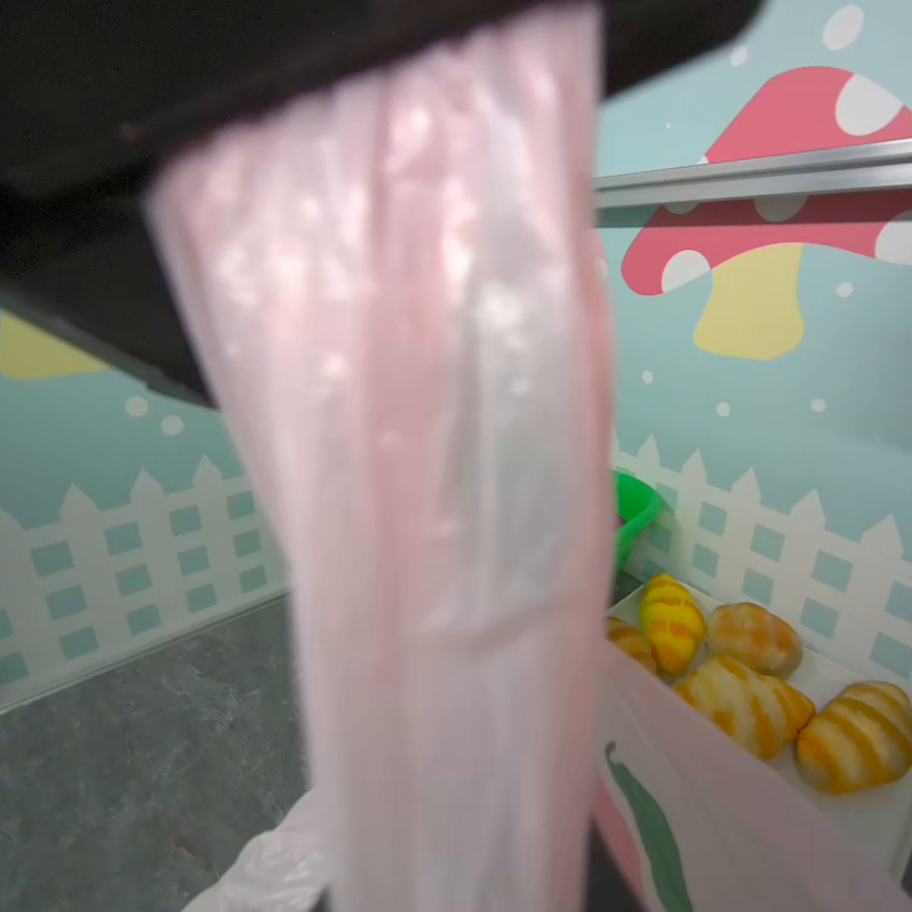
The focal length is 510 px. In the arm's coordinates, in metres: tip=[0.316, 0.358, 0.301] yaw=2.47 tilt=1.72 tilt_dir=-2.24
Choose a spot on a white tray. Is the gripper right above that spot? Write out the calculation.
White tray: pixel (881, 815)
Going straight down, the gripper lands: below the image
Offset right in the image ≈ 0.285 m
Offset up in the image ≈ 0.189 m
Image right, in the arm's axes = (cos(yaw), sin(yaw)) = (cos(2.47), sin(2.47)) = (-0.783, 0.622)
Image up, in the arm's axes = (-sin(yaw), cos(yaw)) = (-0.622, -0.783)
Move = offset right × image right + offset up × image up = 0.285 × (-0.783, 0.622) + 0.189 × (-0.622, -0.783) = (-0.341, 0.029) m
New position = tip + move = (0.316, 0.358) + (-0.341, 0.029) = (-0.025, 0.387) m
Length of the move = √((-0.341)² + 0.029²) = 0.342 m
Lined up (within 0.02 m)? 0.342 ≥ 0.02, so no
